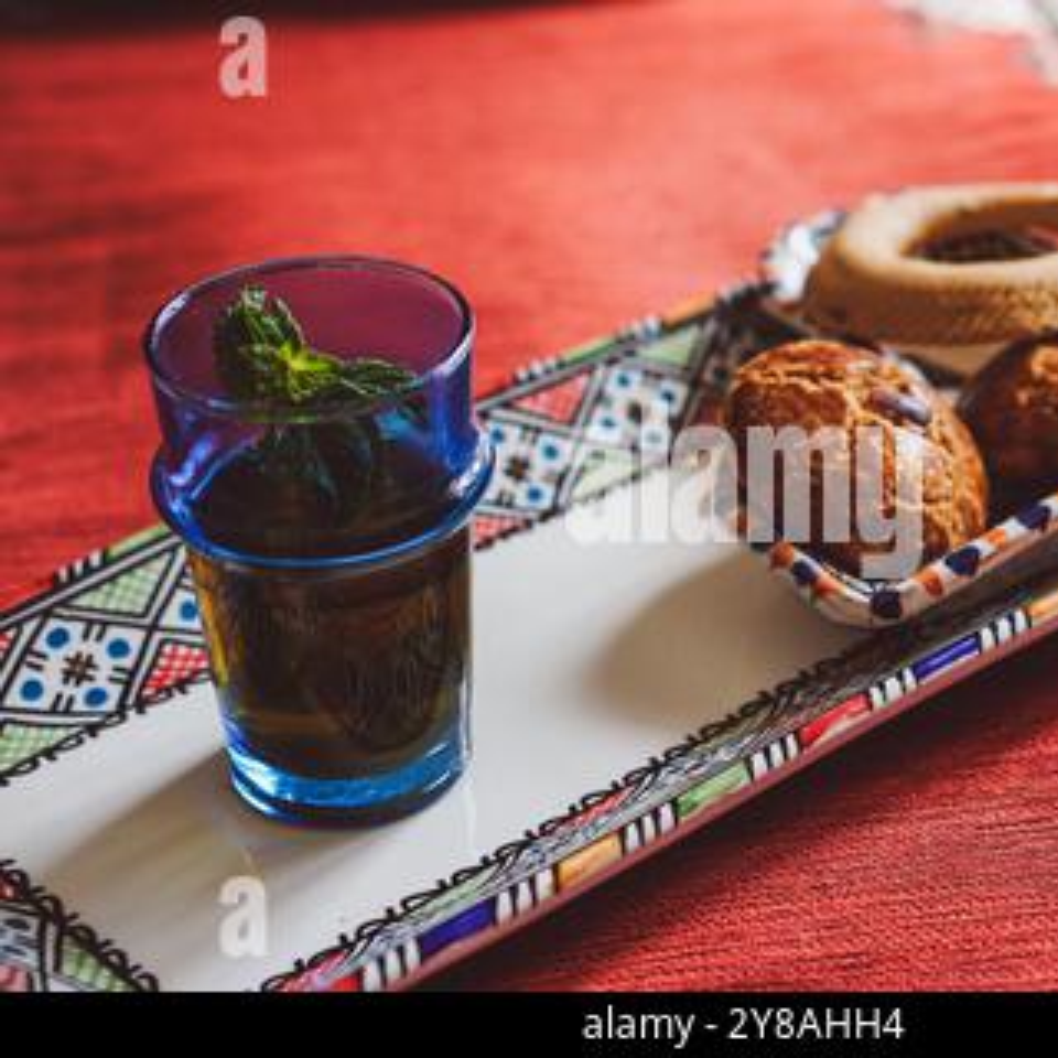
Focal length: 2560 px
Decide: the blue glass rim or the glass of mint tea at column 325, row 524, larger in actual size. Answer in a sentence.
Going by longest dimension, the larger of the blue glass rim and the glass of mint tea at column 325, row 524 is the glass of mint tea.
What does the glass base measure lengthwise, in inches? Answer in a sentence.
The overall length of the glass base works out to 1.8 inches.
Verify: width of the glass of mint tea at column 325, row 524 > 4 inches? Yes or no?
no
